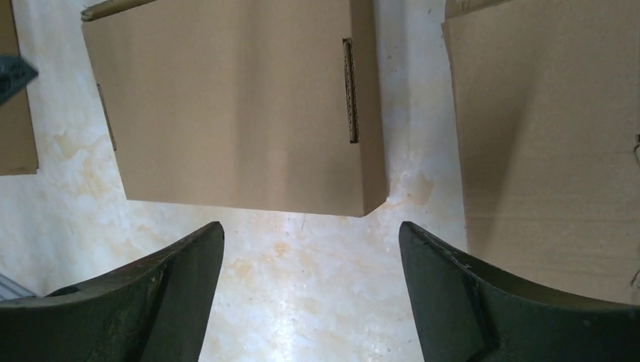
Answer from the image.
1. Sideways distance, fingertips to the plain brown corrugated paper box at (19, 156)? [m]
0.317 m left
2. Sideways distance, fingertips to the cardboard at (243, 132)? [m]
0.041 m left
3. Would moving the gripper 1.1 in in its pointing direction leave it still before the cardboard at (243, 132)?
Yes
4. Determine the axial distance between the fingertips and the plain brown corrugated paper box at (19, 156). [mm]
165 mm
